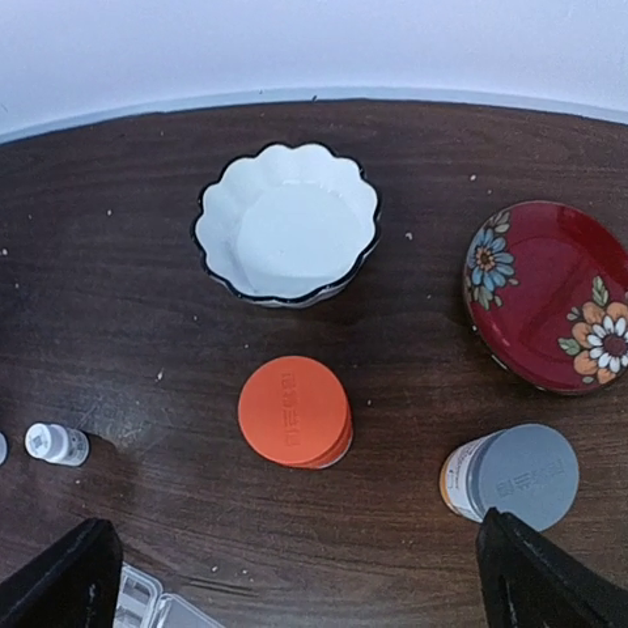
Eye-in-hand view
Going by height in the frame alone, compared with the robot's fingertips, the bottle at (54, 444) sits higher.
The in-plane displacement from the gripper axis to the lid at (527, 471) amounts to 10.4 cm to the right and 4.8 cm down.
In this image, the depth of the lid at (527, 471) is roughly 17.1 cm.
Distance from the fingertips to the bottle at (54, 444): 25.6 cm.
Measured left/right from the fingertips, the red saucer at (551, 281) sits 19.9 cm to the right.
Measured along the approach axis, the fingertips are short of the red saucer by 22.5 cm.
